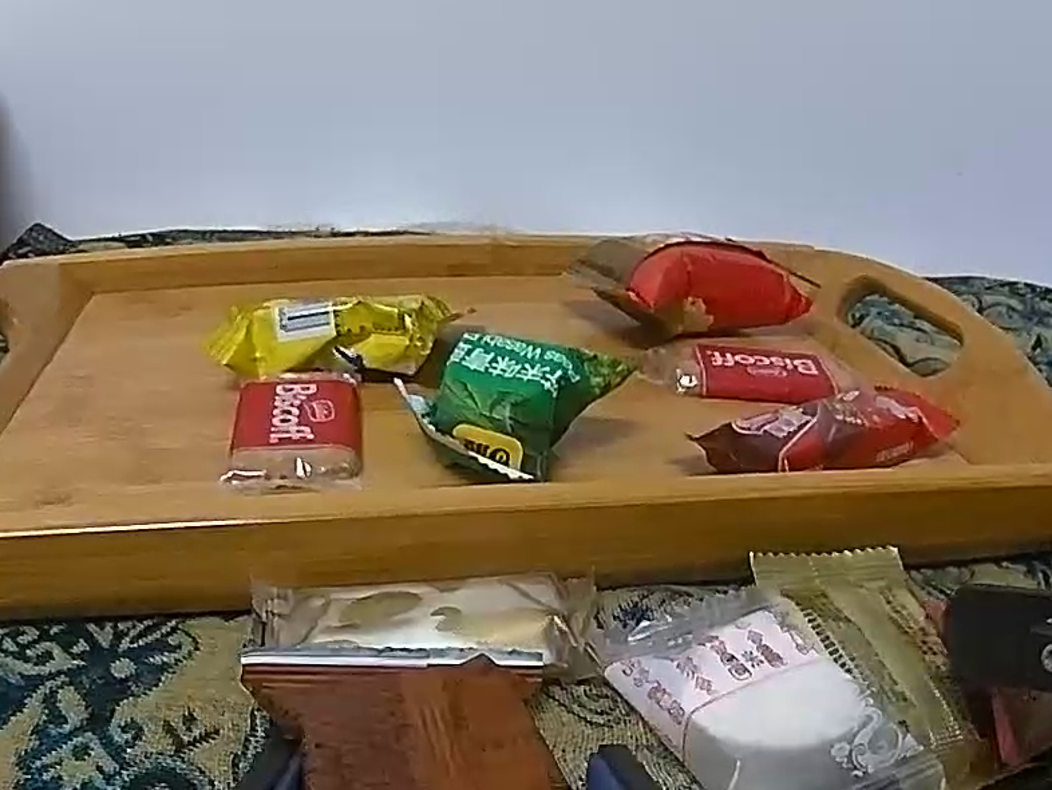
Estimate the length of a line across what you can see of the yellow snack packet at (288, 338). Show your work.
Actual size: about 7.2 cm
Edge pixels: (207, 341), (436, 333)
Apparent size = sqrt((436 - 207)^2 + (341 - 333)^2) = 229 px
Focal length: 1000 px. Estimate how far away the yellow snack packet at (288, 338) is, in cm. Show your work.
Depth = focal length * actual size / apparent size = 1000 * 7.2 / 229 = 31.4 cm
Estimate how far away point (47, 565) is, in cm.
20.4
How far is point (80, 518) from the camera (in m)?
0.204
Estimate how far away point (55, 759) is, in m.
0.179
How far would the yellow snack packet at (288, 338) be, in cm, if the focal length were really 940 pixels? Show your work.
Depth = focal length * actual size / apparent size = 940 * 7.2 / 229 = 29.6 cm
